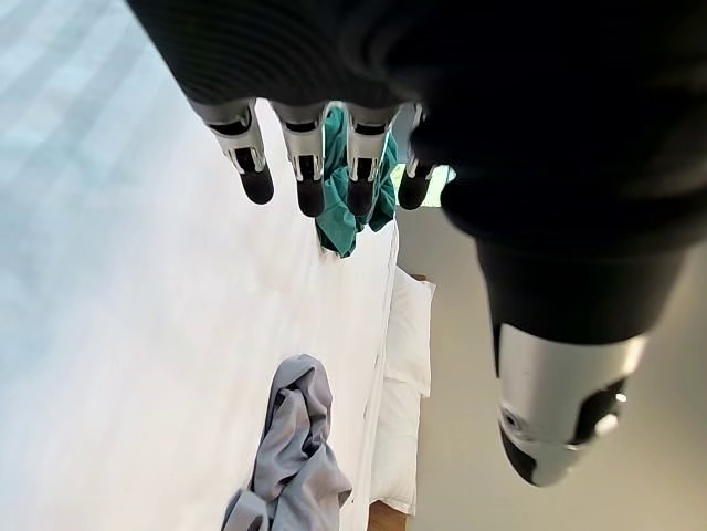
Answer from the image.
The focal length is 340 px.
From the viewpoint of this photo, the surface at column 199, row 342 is 0.285 m away.
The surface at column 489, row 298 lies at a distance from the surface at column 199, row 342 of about 0.271 m.
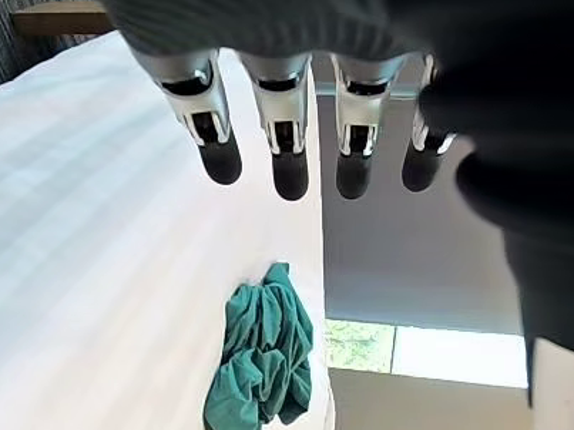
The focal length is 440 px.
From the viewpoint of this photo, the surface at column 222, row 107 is 0.155 m away.
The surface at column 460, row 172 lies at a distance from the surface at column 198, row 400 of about 0.510 m.
